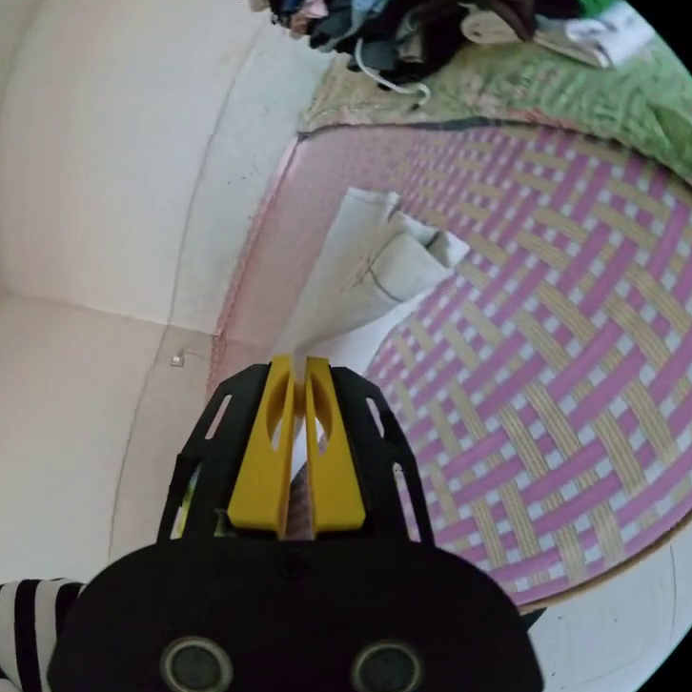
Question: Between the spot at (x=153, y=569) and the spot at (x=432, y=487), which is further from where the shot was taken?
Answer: The spot at (x=432, y=487).

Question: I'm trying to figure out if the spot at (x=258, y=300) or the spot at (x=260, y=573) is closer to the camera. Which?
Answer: The spot at (x=260, y=573).

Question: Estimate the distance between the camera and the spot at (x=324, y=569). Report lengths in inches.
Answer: 1.6 in.

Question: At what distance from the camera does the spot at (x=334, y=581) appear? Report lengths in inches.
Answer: 1.6 in.

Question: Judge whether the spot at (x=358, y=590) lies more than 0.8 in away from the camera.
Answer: Yes.

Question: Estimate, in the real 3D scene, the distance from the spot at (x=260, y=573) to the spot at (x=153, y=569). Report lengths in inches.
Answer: 0.9 in.

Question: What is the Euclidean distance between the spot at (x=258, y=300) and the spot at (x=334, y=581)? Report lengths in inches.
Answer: 40.6 in.

